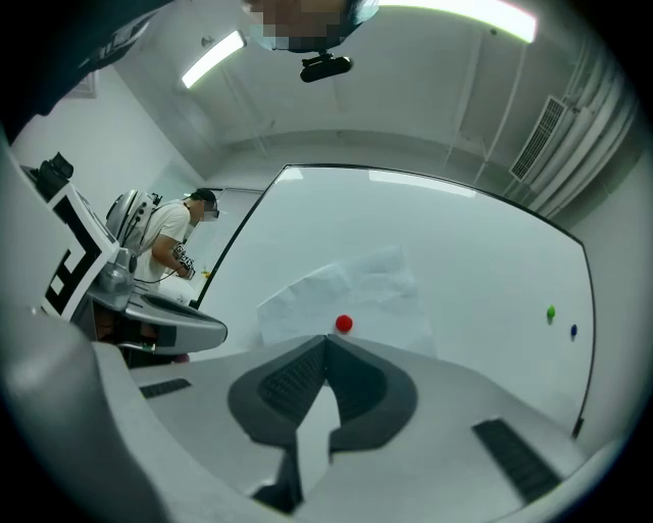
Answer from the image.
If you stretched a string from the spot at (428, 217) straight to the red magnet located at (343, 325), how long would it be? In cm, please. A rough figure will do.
My estimate is 30 centimetres.
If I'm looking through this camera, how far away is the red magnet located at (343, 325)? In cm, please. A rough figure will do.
It's about 25 centimetres away.
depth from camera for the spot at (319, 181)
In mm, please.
Approximately 441 millimetres.
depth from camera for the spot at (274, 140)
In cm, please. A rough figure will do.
Close to 208 centimetres.
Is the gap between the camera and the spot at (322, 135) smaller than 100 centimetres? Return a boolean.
False
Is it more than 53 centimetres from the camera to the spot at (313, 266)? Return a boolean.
False
